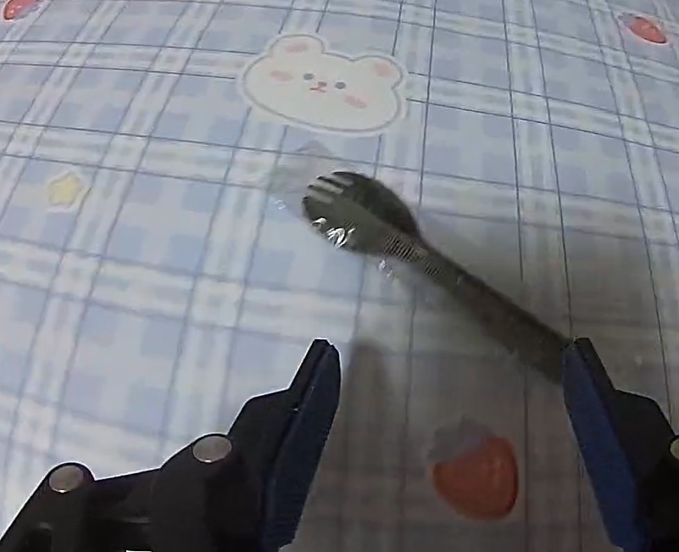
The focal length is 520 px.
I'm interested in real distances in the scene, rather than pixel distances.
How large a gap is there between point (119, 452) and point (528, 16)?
255mm

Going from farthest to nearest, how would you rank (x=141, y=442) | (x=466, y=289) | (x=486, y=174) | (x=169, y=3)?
1. (x=169, y=3)
2. (x=486, y=174)
3. (x=466, y=289)
4. (x=141, y=442)

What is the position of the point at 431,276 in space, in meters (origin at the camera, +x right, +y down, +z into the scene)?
(0.029, 0.000, 0.161)

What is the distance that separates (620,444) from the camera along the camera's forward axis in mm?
76

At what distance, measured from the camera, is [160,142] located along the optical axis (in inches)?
7.16

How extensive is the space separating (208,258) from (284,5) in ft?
0.433

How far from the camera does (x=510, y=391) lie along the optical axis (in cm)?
14.5

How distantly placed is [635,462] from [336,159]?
138mm

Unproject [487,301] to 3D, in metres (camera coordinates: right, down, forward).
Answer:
(0.045, 0.008, 0.156)

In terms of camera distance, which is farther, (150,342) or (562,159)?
(562,159)

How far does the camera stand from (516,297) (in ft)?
0.518

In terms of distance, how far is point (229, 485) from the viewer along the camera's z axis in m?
0.070

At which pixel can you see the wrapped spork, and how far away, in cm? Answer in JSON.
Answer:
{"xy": [406, 249], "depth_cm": 16.4}

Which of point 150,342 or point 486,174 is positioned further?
point 486,174

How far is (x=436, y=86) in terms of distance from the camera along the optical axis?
0.198 metres

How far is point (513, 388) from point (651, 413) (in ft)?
0.208

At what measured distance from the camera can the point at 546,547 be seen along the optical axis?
12.5 centimetres

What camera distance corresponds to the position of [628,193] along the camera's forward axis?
17.8 cm
